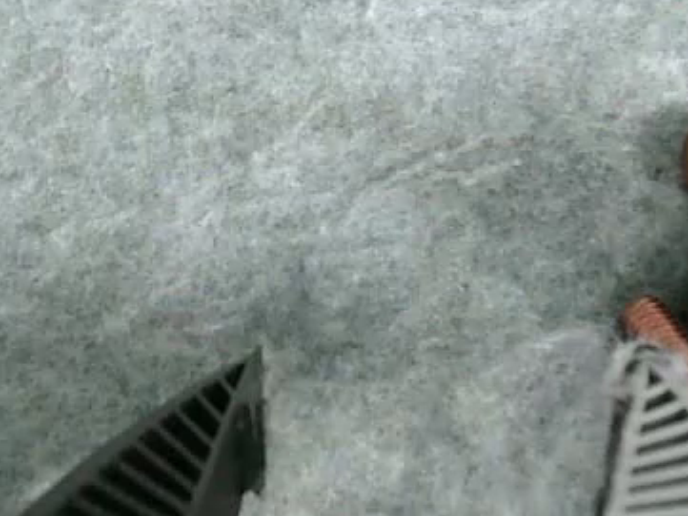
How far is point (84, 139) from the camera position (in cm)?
18.9

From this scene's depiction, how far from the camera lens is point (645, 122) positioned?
0.20m

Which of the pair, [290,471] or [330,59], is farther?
[330,59]

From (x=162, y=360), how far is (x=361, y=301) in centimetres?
4.2

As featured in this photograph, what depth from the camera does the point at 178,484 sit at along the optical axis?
0.344 feet

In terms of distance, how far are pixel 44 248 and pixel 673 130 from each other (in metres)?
0.14

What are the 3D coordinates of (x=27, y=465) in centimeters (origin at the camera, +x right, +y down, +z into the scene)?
(-6.2, 4.1, 16.5)

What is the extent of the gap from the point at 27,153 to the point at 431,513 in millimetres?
115

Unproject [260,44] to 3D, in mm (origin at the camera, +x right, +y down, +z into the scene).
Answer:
(-19, -49, 198)

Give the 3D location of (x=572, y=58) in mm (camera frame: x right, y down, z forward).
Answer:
(52, -45, 199)

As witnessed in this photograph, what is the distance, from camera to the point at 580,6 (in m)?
0.20

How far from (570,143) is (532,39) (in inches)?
1.08

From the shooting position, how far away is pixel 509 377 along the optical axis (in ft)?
0.57

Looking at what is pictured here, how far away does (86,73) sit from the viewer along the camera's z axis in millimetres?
194

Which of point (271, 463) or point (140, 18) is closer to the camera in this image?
point (271, 463)

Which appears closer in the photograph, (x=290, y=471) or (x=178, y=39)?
(x=290, y=471)

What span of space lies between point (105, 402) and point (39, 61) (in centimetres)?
8.2

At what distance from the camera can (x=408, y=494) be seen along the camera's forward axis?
16.6 centimetres

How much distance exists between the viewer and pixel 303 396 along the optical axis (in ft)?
0.56

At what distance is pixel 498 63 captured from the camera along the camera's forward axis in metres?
0.20

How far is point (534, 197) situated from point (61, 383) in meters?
0.11
